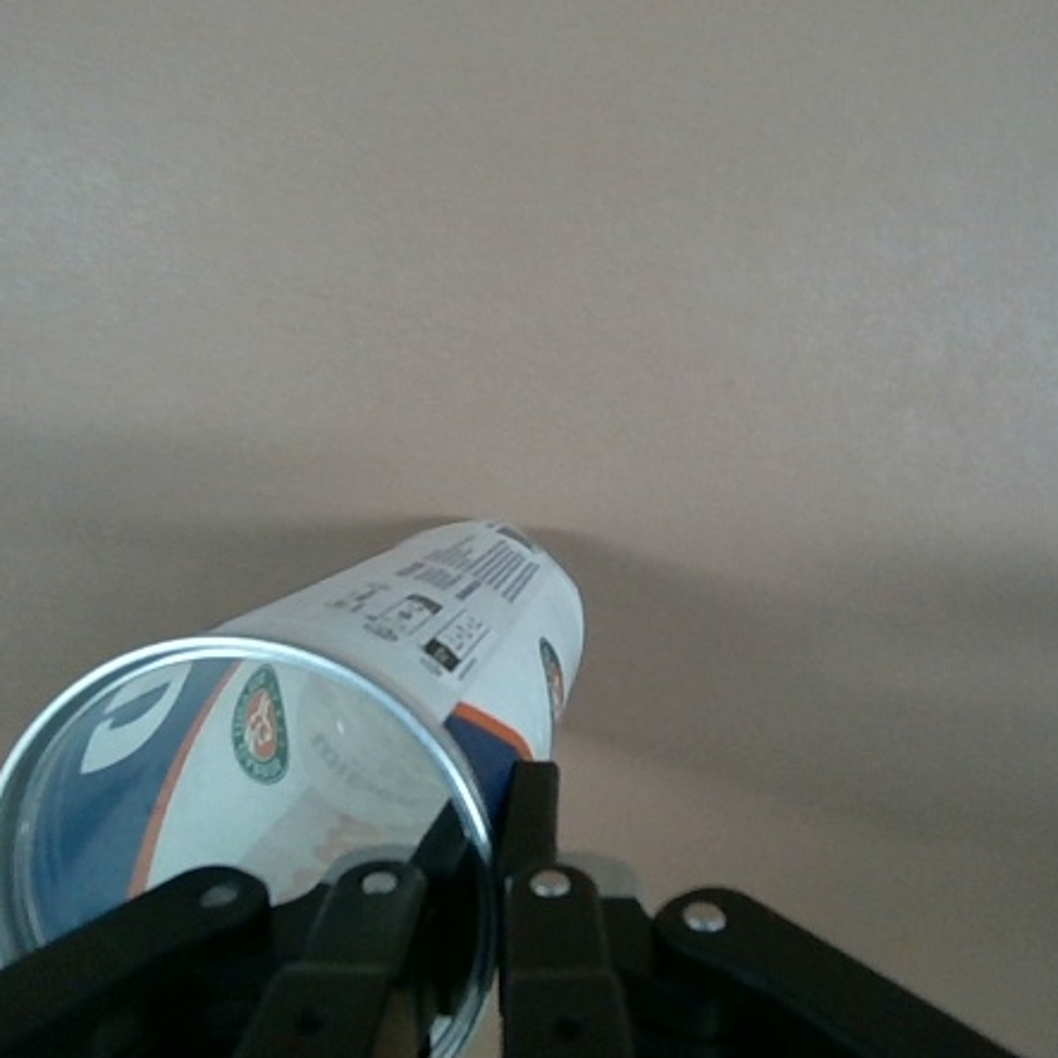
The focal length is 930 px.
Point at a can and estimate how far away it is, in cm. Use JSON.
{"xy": [275, 743], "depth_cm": 21.4}
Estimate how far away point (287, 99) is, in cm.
33.0
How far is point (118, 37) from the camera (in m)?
0.327
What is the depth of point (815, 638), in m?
0.352
